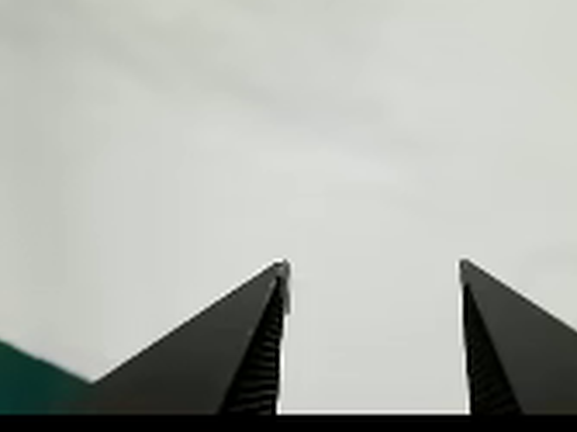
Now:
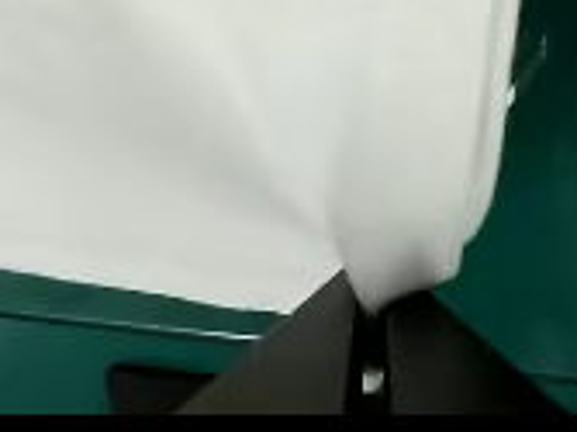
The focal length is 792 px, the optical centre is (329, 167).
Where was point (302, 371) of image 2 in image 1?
on the gripper
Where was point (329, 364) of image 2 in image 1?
on the gripper
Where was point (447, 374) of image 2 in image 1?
on the gripper
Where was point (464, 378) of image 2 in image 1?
on the gripper
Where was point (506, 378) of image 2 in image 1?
on the gripper
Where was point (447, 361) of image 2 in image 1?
on the gripper
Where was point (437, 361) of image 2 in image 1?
on the gripper
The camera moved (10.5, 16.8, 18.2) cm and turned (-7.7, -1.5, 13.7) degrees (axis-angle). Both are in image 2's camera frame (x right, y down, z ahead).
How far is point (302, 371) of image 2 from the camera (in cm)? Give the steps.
Same point in image 1: it moves with the camera, so can't triangulate
Depth ~ 11.4 cm
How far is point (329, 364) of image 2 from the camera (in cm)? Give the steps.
Same point in image 1: it moves with the camera, so can't triangulate
Depth ~ 11.8 cm
